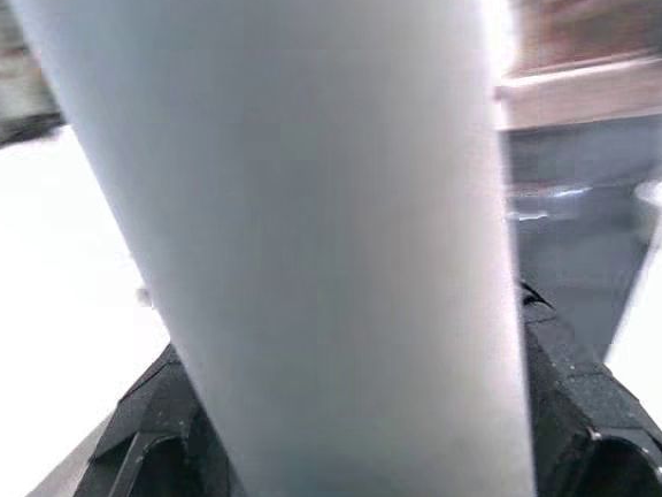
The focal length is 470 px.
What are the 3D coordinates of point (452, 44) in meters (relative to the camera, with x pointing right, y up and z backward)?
(0.012, 0.020, -0.045)

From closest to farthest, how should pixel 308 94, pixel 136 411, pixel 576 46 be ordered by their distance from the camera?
pixel 308 94, pixel 136 411, pixel 576 46

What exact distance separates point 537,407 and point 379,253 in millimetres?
37

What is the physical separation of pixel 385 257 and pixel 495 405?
2.4 cm

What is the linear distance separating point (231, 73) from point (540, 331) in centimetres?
5.7

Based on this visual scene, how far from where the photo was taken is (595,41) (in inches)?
33.38

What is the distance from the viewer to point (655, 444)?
5.9cm

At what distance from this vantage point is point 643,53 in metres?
0.83

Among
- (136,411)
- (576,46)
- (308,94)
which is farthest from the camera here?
(576,46)

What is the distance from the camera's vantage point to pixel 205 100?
44mm

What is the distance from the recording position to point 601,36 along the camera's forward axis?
33.13 inches

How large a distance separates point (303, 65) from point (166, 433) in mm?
50

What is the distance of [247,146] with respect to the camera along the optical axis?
46mm

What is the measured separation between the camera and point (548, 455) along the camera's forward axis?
0.07 metres

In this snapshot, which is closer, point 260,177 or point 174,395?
point 260,177

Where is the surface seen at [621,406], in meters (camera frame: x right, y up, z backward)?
(0.038, -0.021, -0.062)

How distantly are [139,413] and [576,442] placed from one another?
5.9 centimetres

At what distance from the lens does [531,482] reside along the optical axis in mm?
65

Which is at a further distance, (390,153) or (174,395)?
(174,395)

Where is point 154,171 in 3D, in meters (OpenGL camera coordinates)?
(-0.019, 0.008, -0.049)

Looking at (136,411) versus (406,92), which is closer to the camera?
(406,92)

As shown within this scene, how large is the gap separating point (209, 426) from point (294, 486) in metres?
0.01

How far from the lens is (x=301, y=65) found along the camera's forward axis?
4.3cm
